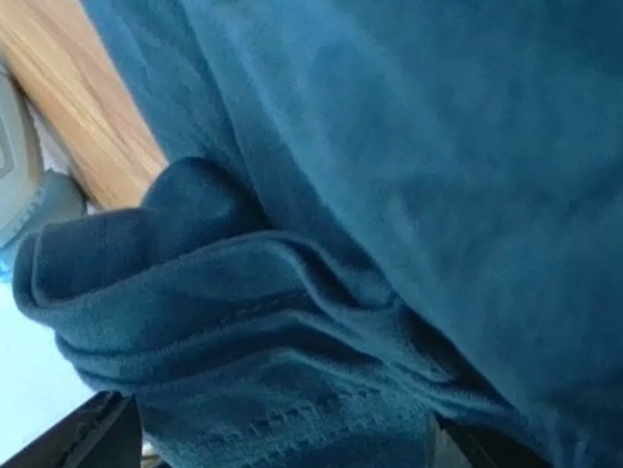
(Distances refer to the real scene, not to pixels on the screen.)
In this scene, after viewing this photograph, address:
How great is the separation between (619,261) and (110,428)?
68 millimetres

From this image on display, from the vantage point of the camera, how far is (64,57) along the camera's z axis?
0.327 metres

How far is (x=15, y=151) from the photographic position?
19.78 inches

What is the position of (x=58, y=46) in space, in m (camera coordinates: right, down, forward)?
(-0.084, -0.062, 0.319)

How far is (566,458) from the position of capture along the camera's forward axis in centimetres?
10.5

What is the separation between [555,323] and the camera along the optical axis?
102 millimetres

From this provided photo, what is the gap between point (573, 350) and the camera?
10.2 centimetres

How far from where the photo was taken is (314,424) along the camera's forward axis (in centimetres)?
15.9

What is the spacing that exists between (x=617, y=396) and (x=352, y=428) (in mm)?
64

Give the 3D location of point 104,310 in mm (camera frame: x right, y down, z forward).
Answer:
(-34, 13, 155)

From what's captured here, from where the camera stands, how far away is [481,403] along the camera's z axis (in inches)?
5.03

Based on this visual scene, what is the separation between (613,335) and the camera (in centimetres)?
9.6

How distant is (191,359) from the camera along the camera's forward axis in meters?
0.158

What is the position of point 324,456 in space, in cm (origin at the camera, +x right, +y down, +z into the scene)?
(0.2, 3.8, 16.2)
